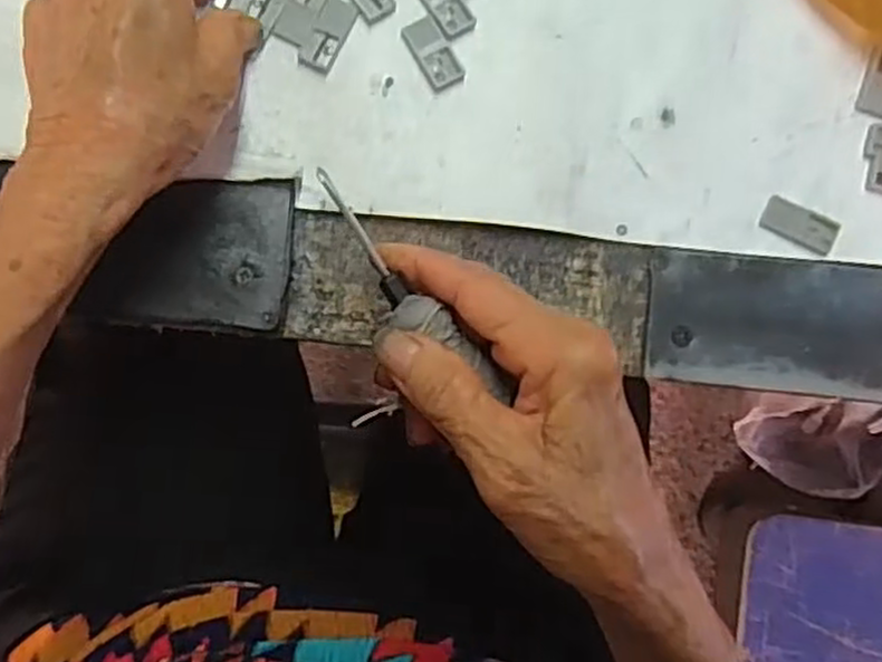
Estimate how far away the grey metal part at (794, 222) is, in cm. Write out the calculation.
Edge pixels: (762, 210), (835, 242)
Physical size ≈ 3.1 cm
Size in pixels = √((835 - 762)² + (242 - 210)²) = 80 px
Focal length ≈ 820 px
Distance from the camera = focal length × physical size / size in pixels = 820 × 3.1 / 80 = 31.8 cm
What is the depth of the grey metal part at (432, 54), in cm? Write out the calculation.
Edge pixels: (413, 22), (451, 88)
Physical size ≈ 2.9 cm
Size in pixels = √((451 - 413)² + (88 - 22)²) = 76 px
Distance from the camera = focal length × physical size / size in pixels = 820 × 2.9 / 76 = 31.3 cm
